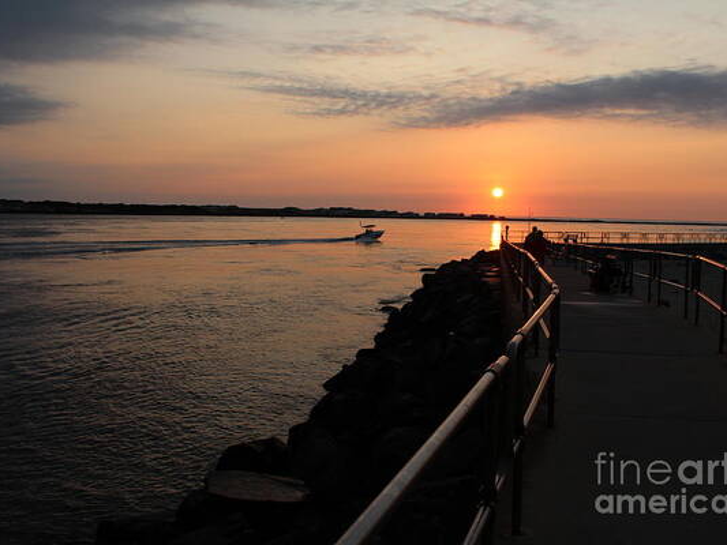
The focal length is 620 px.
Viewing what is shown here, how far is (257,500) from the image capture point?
627cm

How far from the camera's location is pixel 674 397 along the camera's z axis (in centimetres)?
584

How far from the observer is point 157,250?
54.9 metres

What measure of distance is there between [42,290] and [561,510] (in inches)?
1064

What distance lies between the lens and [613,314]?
11.0 m

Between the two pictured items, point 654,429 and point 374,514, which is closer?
point 374,514

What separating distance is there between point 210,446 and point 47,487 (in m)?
2.18

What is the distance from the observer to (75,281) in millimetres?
30039

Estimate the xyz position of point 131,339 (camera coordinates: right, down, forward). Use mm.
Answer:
(-6214, 1810, 16618)

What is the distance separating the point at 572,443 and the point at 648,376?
237 cm

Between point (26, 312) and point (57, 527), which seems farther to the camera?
point (26, 312)

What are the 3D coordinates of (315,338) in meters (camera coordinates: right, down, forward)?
(-1.33, 1.84, 17.32)

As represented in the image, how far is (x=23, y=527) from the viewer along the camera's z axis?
6868 mm

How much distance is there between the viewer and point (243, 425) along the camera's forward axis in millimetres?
9954

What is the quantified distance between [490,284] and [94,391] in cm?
1114

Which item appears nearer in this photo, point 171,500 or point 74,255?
point 171,500

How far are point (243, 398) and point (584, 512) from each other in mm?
8472

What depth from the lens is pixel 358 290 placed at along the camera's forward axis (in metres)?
29.3

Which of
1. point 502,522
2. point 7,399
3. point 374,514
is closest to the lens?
point 374,514

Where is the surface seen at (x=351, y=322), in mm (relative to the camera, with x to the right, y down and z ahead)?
(-406, 1633, 20449)

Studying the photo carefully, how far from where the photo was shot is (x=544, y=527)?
11.4 ft

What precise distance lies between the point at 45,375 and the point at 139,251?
42514mm

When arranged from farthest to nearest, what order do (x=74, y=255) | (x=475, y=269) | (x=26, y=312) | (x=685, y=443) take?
(x=74, y=255) → (x=475, y=269) → (x=26, y=312) → (x=685, y=443)
